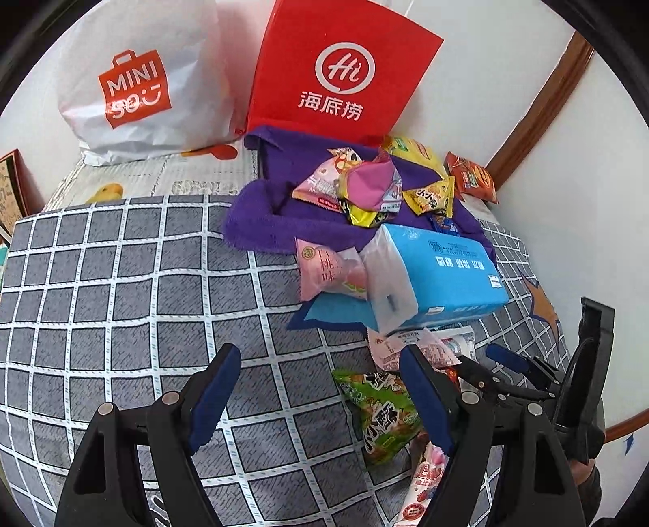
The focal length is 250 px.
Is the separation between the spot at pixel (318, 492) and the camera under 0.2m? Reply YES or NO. YES
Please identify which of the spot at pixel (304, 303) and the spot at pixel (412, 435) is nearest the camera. the spot at pixel (412, 435)
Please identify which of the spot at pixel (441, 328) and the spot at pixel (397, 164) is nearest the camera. the spot at pixel (441, 328)
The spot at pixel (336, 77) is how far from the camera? 0.257m
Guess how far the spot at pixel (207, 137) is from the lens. 0.281m
